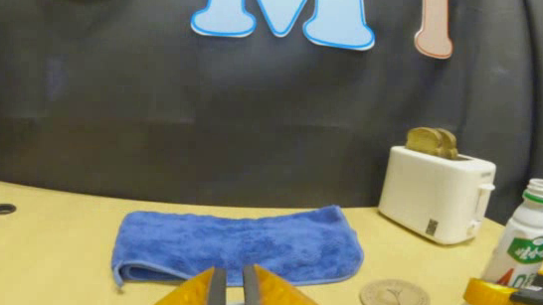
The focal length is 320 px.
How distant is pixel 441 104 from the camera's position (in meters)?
0.753

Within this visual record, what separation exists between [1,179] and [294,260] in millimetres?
724

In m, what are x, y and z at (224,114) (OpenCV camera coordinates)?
(-0.096, -0.088, 0.651)

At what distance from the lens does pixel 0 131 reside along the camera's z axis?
545 mm

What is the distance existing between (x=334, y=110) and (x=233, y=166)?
0.260 m

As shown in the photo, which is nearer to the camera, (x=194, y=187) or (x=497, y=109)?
(x=194, y=187)

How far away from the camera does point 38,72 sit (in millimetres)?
535

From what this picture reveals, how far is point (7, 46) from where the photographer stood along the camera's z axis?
49.2 cm

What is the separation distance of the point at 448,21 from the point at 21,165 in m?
1.167

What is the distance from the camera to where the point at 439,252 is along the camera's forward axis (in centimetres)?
49.6

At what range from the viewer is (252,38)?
62.4cm

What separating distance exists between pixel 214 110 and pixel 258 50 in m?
0.169

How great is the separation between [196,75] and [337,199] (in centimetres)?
45.4

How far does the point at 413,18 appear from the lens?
26.94 inches

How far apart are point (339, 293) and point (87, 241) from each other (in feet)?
1.284

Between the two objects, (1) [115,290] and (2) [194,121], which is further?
(2) [194,121]

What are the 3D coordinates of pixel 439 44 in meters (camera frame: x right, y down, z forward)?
(0.448, -0.308, 0.714)

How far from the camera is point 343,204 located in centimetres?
76.0

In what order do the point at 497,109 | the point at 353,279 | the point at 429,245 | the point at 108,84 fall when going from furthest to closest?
1. the point at 497,109
2. the point at 108,84
3. the point at 429,245
4. the point at 353,279

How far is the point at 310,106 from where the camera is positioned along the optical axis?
0.682 metres

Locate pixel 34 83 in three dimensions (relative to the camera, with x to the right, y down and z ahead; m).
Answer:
(-0.507, -0.162, 0.539)

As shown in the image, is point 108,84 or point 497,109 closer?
point 108,84

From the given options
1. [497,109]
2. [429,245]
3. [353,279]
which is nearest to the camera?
[353,279]
